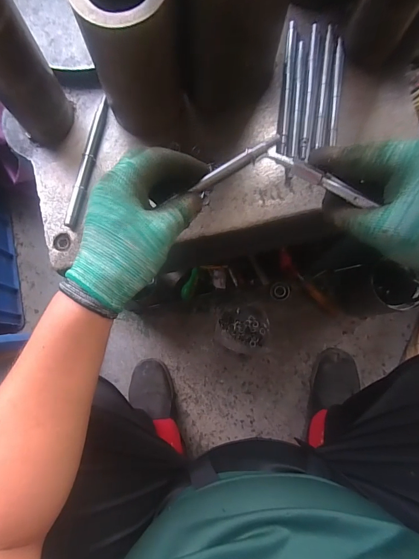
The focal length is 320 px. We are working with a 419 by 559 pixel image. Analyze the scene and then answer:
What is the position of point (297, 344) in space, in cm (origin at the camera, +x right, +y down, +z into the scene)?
(21.4, 17.3, 79.3)

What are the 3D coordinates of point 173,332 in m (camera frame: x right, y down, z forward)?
(-0.096, 0.145, 0.793)

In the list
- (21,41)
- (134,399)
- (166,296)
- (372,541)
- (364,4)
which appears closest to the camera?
(372,541)

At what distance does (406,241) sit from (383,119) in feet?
0.786

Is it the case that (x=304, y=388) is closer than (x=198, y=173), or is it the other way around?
(x=198, y=173)

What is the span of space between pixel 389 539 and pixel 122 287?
0.987 ft

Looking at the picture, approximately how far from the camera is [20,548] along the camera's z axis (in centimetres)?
23.6

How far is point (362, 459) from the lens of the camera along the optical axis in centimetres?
42.4

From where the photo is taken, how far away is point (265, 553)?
24.4 cm

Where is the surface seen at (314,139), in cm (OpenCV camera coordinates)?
(11.8, -15.4, 40.5)

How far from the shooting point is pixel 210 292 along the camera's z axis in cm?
80.8

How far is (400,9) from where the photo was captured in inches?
15.06

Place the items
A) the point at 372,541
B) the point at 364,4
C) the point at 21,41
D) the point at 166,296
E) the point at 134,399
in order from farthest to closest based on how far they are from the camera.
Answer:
1. the point at 166,296
2. the point at 134,399
3. the point at 364,4
4. the point at 21,41
5. the point at 372,541

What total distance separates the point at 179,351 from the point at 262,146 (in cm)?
59.3

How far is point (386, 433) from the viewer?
0.422 metres

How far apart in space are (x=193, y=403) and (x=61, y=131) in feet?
2.035

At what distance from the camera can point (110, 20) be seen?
285 millimetres

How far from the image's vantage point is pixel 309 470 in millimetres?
366

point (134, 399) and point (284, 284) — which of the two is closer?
point (134, 399)

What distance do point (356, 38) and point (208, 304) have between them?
54.2 centimetres

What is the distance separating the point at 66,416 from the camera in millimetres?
258

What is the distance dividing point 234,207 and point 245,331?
43.7 cm

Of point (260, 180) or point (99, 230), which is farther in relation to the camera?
point (260, 180)
